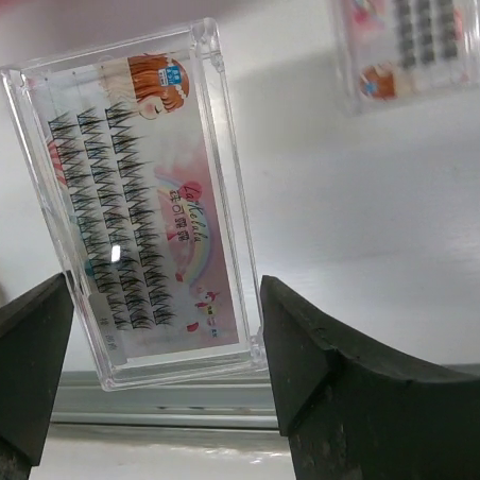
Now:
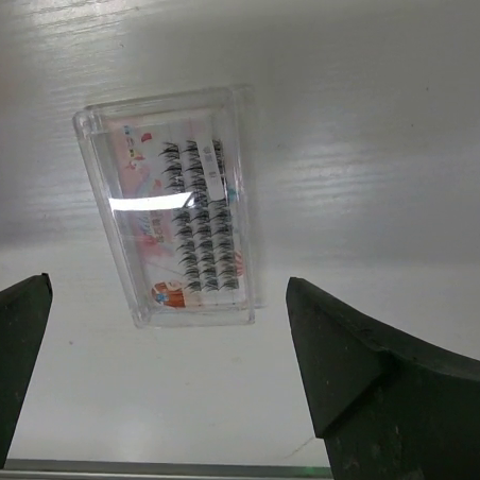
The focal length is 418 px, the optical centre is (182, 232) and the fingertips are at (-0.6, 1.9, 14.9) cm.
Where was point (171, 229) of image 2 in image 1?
out of view
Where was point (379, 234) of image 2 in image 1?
out of view
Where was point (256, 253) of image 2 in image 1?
out of view
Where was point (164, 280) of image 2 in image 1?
[373, 63]
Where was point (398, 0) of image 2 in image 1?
out of view
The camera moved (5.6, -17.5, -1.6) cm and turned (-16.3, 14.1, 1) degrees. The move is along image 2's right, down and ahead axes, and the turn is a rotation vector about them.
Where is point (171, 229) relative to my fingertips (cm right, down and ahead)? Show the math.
In image 1: out of view, so can't triangulate
Depth: about 19.9 cm
Right of the camera = (x - centre x) * depth / focal length = (171 - 182) * 19.9 / 418 = -0.5 cm
Down from the camera = (y - centre y) * depth / focal length = (229 - 232) * 19.9 / 418 = -0.1 cm
Offset = (right, down, depth) - fingertips = (-0.5, -0.1, 19.9) - (-0.6, 1.9, 14.9) = (0.1, -2.0, 5.0) cm
Between the fingers? no
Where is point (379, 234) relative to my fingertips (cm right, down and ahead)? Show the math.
In image 1: out of view, so can't triangulate
Depth: about 18.9 cm
Right of the camera = (x - centre x) * depth / focal length = (379 - 182) * 18.9 / 418 = 8.9 cm
Down from the camera = (y - centre y) * depth / focal length = (234 - 232) * 18.9 / 418 = 0.1 cm
Offset = (right, down, depth) - fingertips = (8.9, 0.1, 18.9) - (-0.6, 1.9, 14.9) = (9.5, -1.8, 4.0) cm
Between the fingers? no
